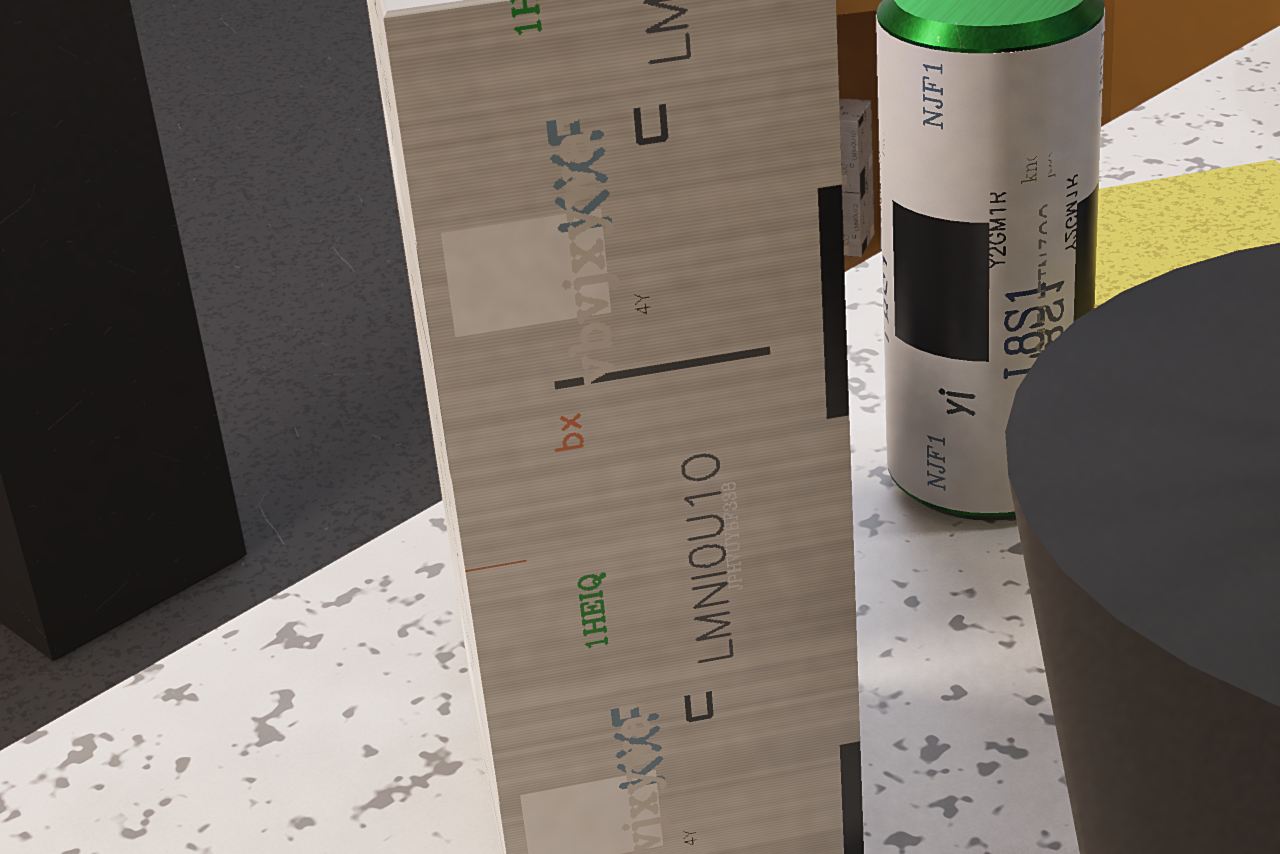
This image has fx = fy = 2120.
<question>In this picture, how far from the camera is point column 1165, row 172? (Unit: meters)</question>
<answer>approximately 0.717 metres</answer>
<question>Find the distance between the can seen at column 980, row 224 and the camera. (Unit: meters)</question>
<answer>approximately 0.499 metres</answer>
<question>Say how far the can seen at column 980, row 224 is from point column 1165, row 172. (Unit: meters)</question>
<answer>approximately 0.242 metres</answer>
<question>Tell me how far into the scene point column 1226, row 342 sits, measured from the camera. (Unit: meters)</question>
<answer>approximately 0.346 metres</answer>
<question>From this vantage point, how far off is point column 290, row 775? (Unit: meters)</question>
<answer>approximately 0.480 metres</answer>
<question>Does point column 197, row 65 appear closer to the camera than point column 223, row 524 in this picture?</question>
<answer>no</answer>
